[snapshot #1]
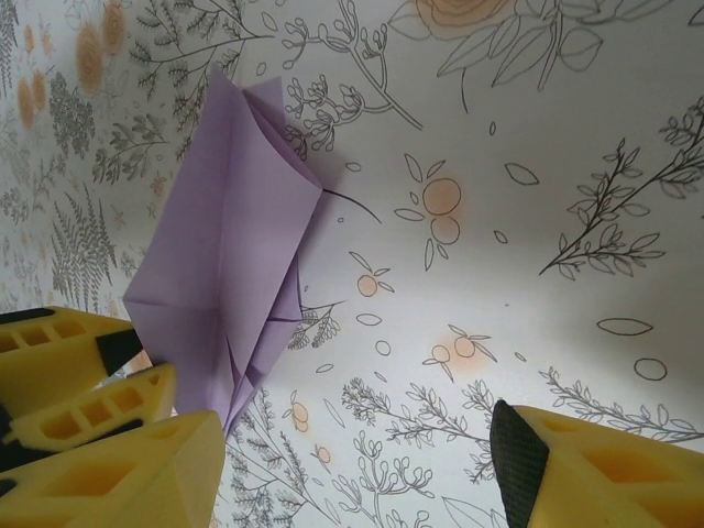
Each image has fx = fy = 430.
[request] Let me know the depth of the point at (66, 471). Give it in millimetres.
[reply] Depth: 65 millimetres.
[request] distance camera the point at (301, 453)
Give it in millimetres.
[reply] 193 millimetres or so.
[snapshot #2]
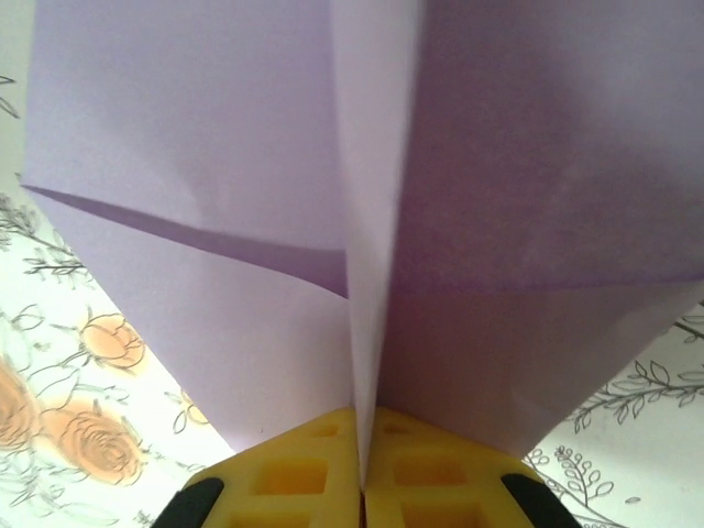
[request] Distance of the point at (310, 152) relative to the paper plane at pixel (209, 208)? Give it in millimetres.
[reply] About 26 millimetres apart.
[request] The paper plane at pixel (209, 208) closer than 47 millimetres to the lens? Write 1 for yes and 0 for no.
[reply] 0
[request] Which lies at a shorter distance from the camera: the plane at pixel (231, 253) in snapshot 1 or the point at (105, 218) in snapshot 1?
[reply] Closer: the plane at pixel (231, 253) in snapshot 1
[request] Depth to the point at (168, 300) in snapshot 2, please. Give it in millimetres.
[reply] Depth: 100 millimetres.
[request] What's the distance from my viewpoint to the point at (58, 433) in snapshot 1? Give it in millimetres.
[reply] 145 millimetres.
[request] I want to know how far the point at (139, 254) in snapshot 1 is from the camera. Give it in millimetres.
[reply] About 268 millimetres from the camera.
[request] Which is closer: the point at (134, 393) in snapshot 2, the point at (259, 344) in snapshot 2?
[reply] It's the point at (259, 344) in snapshot 2.
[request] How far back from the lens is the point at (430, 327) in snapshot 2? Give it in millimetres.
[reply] It's roughly 90 millimetres from the lens.
